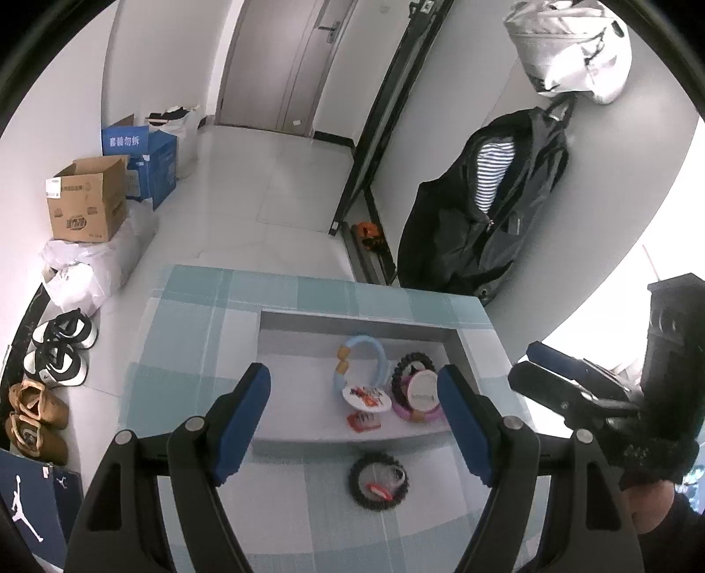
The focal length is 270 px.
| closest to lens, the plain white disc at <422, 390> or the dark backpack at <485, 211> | plain white disc |
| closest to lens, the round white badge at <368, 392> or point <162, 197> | round white badge at <368, 392> |
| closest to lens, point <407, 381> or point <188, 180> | point <407, 381> |
